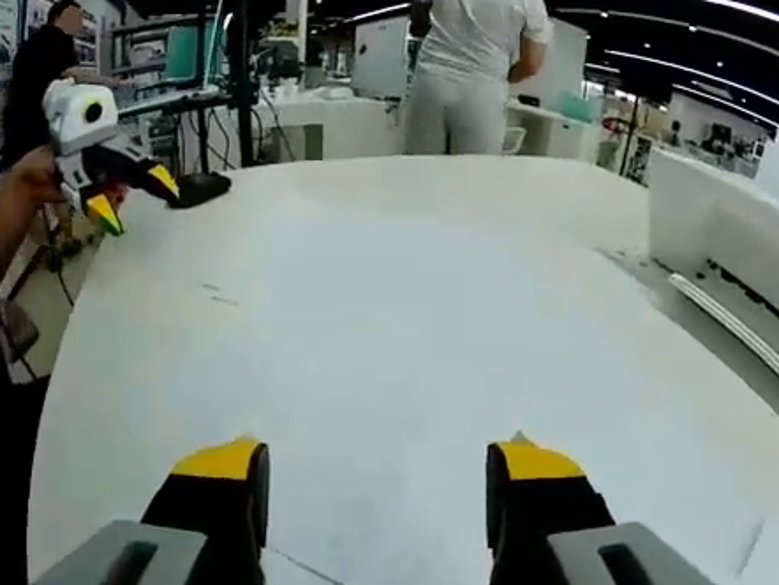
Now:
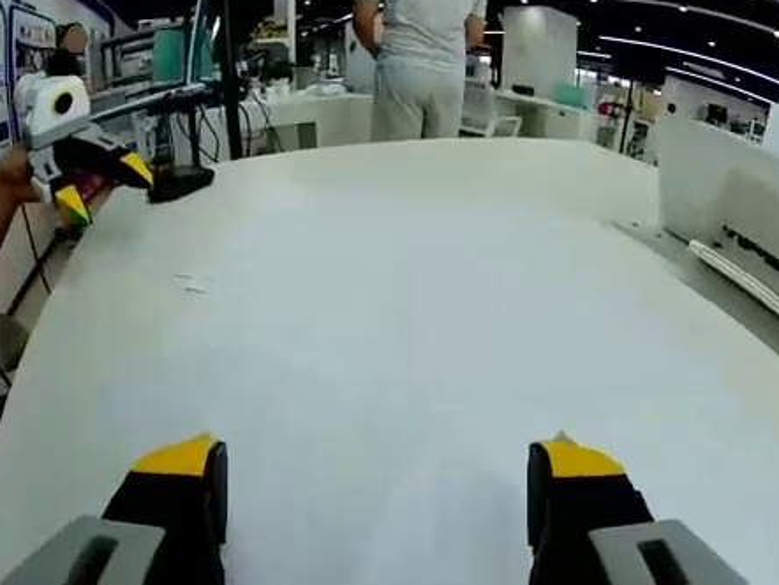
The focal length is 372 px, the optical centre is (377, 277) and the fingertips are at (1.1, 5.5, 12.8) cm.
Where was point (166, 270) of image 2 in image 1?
[193, 279]
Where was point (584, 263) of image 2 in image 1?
[570, 290]
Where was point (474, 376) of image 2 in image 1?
[464, 389]
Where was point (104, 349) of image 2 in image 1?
[139, 354]
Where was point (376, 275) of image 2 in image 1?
[387, 294]
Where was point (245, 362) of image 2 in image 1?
[272, 369]
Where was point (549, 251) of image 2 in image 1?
[539, 277]
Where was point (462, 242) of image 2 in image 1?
[463, 265]
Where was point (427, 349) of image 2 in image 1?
[426, 364]
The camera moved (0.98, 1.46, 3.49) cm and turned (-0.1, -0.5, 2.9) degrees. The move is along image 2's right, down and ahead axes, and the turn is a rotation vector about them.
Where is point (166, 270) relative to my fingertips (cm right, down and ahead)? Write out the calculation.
Match in image 1: (193, 279)
Lens distortion: too large to triangulate
Depth by eye ≈ 26.4 cm
Right of the camera ≈ -17.0 cm
Down from the camera ≈ -0.6 cm
From the fingertips = (right, down, depth) - fingertips = (-17.0, -0.6, 26.4) - (1.1, 5.5, 12.8) = (-18.1, -6.1, 13.6) cm
Would the fingertips close on that exact spot? no
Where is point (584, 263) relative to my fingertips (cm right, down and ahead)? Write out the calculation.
Match in image 1: (570, 290)
Lens distortion: too large to triangulate
Depth by eye ≈ 28.0 cm
Right of the camera ≈ 17.5 cm
Down from the camera ≈ -1.2 cm
From the fingertips = (right, down, depth) - fingertips = (17.5, -1.2, 28.0) - (1.1, 5.5, 12.8) = (16.4, -6.7, 15.2) cm
Would the fingertips close on that exact spot? no
